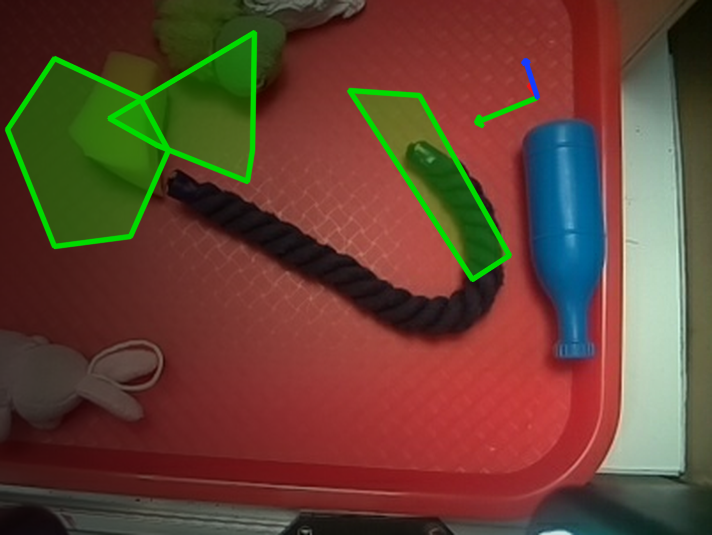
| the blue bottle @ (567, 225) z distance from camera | 30 cm |
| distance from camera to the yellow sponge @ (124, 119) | 28 cm |
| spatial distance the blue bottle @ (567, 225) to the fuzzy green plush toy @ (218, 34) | 19 cm |
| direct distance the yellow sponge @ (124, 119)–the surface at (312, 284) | 12 cm |
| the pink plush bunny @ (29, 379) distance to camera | 25 cm |
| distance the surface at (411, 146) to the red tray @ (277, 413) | 15 cm |
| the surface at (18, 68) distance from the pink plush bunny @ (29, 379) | 17 cm |
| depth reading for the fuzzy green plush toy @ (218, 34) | 29 cm |
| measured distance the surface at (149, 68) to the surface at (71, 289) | 12 cm |
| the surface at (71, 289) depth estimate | 28 cm |
